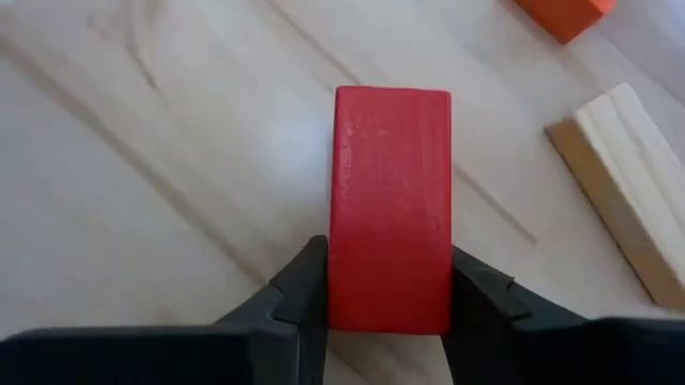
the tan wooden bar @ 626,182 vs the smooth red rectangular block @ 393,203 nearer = smooth red rectangular block
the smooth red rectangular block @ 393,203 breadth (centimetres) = 2.9
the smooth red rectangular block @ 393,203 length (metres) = 0.060
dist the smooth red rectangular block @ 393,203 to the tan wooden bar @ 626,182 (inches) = 3.2
